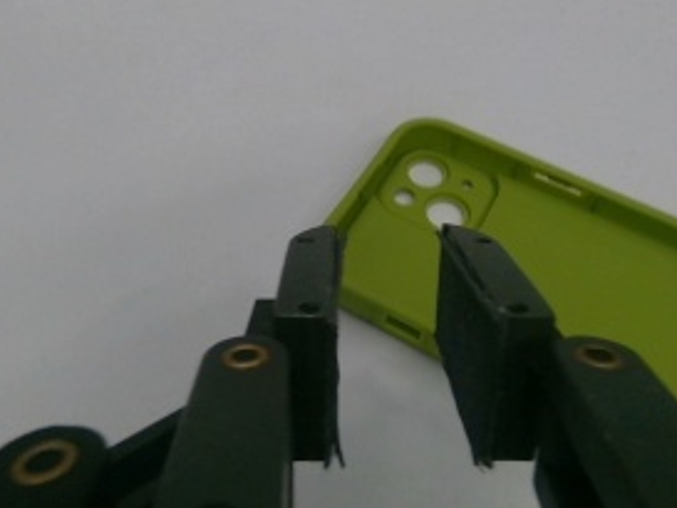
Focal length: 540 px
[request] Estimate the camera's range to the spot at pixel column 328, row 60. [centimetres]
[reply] 22.6 centimetres
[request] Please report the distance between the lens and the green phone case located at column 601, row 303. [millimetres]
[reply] 164 millimetres
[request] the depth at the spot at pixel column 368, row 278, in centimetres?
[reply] 16.5 centimetres
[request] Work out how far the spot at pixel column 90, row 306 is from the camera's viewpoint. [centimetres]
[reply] 15.7 centimetres
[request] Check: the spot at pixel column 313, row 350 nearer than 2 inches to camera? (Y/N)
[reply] N
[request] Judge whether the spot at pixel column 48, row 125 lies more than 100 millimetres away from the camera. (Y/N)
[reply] Y
